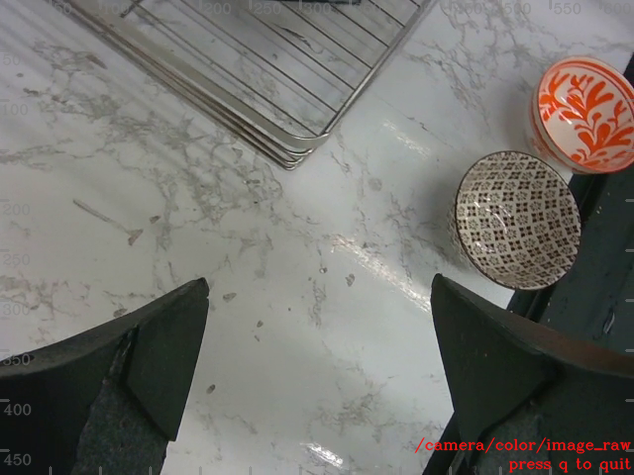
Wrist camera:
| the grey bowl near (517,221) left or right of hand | Right. |
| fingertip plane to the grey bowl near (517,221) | 0.163 m. |
